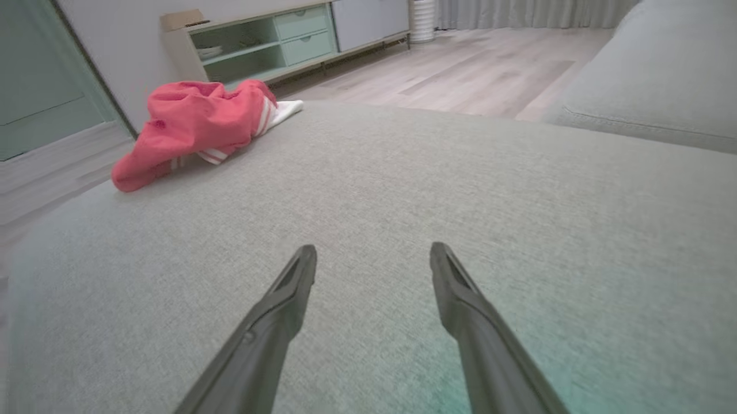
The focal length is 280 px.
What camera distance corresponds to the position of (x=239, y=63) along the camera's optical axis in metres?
1.815

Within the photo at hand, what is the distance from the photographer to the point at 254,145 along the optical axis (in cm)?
33.7

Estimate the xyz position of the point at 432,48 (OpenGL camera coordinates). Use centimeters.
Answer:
(58.2, 168.7, -259.8)

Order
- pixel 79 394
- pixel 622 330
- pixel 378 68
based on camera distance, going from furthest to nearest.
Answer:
pixel 378 68 > pixel 79 394 > pixel 622 330

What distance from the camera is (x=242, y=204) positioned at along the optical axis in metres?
0.234

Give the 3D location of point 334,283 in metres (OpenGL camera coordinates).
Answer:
(-0.018, -0.029, -0.153)

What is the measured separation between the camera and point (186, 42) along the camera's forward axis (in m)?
1.453

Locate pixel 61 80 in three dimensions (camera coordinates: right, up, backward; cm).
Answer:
(-227.1, 110.4, -195.4)

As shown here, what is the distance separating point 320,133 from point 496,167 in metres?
0.207

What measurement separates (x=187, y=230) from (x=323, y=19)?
2256 millimetres

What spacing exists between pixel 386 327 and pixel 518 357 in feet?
0.236

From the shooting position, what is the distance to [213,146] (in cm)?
29.2

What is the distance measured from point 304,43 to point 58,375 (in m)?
2.226

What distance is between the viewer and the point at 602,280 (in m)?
0.125

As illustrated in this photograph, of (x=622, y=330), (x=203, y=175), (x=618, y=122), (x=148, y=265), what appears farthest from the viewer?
(x=618, y=122)

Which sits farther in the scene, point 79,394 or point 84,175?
point 84,175

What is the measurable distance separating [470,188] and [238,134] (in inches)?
9.74

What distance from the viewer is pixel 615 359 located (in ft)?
0.332

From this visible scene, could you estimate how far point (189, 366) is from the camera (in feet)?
0.451

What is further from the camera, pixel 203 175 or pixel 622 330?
pixel 203 175

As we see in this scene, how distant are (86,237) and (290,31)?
6.670 ft

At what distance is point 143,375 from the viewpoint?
141 millimetres

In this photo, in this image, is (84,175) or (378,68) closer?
(84,175)
